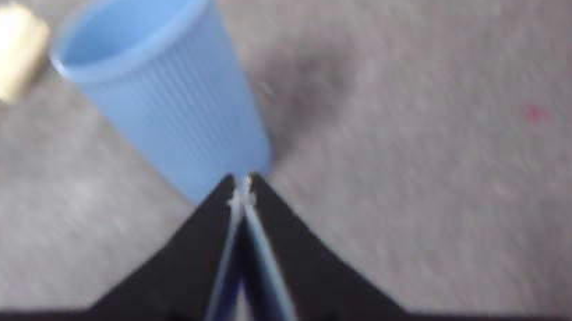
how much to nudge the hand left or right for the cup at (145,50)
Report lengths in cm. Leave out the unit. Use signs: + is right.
-4.1
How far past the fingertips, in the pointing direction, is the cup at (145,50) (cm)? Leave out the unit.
13.9
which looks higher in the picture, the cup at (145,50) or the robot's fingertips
the cup at (145,50)
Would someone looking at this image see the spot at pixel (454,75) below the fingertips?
no
